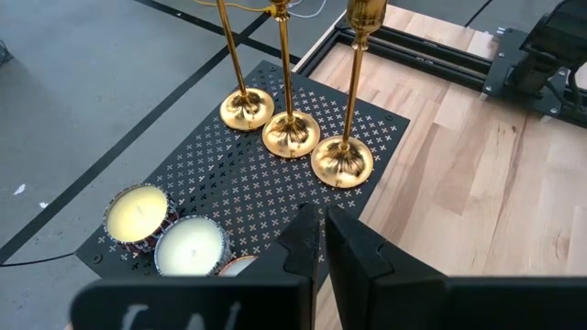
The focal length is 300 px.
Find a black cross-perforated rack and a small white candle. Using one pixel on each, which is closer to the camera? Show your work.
Black cross-perforated rack: at (229, 182), depth ≈ 32.1 cm
Small white candle: at (193, 252), depth ≈ 24.7 cm
Compare the depths: 24.7 < 32.1
Closer: small white candle
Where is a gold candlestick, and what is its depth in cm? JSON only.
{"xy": [341, 155], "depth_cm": 31.6}
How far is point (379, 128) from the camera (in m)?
0.352
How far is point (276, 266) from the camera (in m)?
0.062
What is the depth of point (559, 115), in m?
0.508
